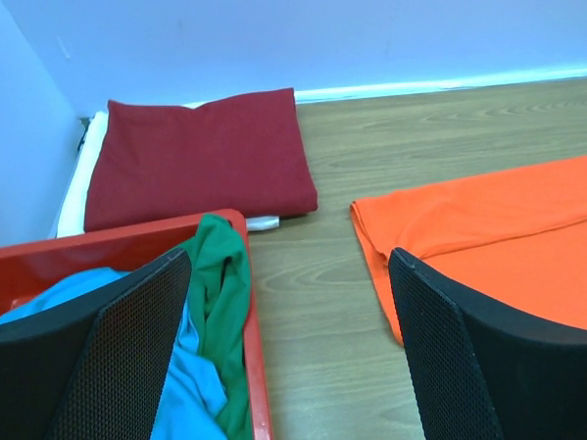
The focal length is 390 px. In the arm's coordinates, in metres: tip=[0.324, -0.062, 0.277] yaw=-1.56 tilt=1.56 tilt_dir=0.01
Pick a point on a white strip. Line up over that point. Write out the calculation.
White strip: at (71, 190)
Going straight down, the gripper lands at: (307, 410)
Gap right in the picture ≈ -0.295 m
Gap up in the picture ≈ 0.243 m
Picture right, in the arm's axes = (cos(yaw), sin(yaw)) = (cos(-1.56), sin(-1.56)) = (0.011, -1.000)
Picture up, in the arm's axes = (-sin(yaw), cos(yaw)) = (1.000, 0.011)
Move = gap right × picture right + gap up × picture up = -0.295 × (0.011, -1.000) + 0.243 × (1.000, 0.011) = (0.240, 0.298) m
Target = tip + move = (0.324, -0.062) + (0.240, 0.298) = (0.564, 0.236) m
Distance to move = √(0.240² + 0.298²) = 0.383 m
Already lined up (within 0.02 m)? 0.383 ≥ 0.02, so no
